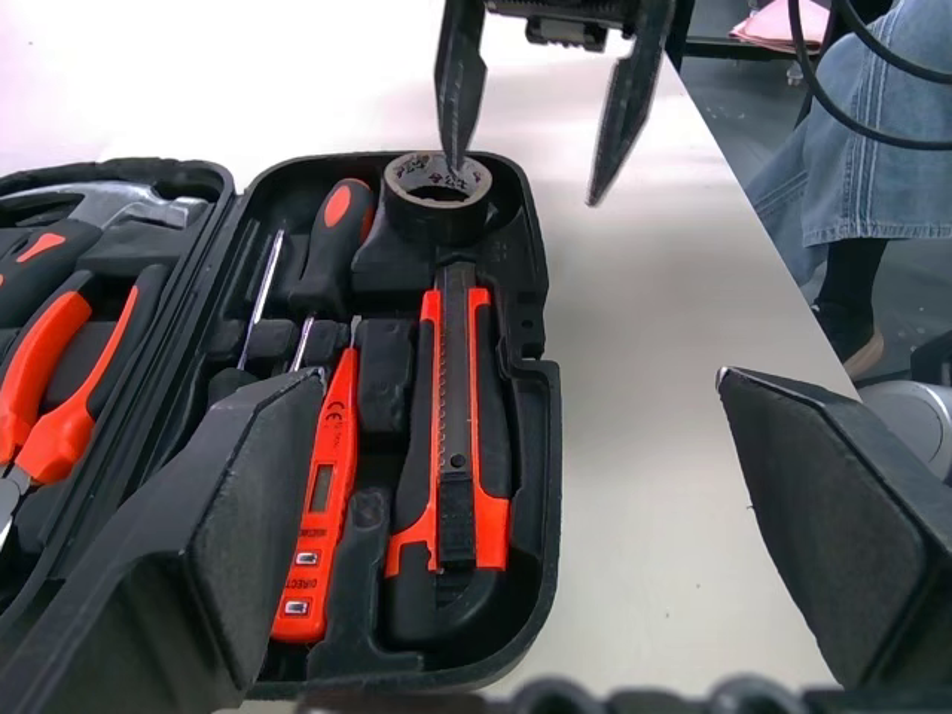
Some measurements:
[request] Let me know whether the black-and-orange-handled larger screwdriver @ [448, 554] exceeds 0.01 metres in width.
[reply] yes
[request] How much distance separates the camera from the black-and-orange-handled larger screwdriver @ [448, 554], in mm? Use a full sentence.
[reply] Seen from the camera, the black-and-orange-handled larger screwdriver @ [448, 554] lies at a depth of 175 millimetres.
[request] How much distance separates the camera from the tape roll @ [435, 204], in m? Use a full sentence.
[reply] The estimated depth of the tape roll @ [435, 204] from the camera is 0.26 metres.
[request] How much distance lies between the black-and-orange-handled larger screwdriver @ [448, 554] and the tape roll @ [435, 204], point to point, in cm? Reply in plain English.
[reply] Straight-line distance, the black-and-orange-handled larger screwdriver @ [448, 554] to the tape roll @ [435, 204]: 15 centimetres.
